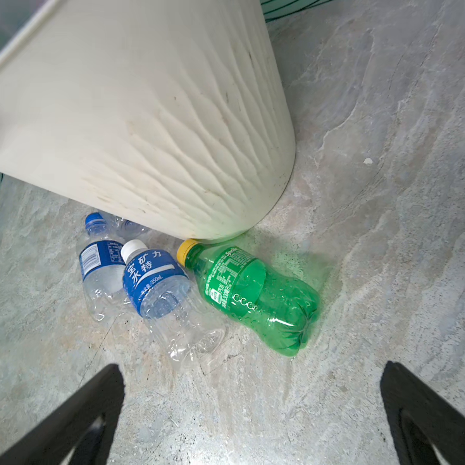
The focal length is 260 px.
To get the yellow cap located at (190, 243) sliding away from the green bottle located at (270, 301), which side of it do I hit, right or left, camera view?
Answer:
Right
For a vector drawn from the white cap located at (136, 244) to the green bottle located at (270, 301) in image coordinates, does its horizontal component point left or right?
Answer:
Right
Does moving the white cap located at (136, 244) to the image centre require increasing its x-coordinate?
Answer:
Yes
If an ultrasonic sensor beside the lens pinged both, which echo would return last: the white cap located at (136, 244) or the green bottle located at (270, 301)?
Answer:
The white cap
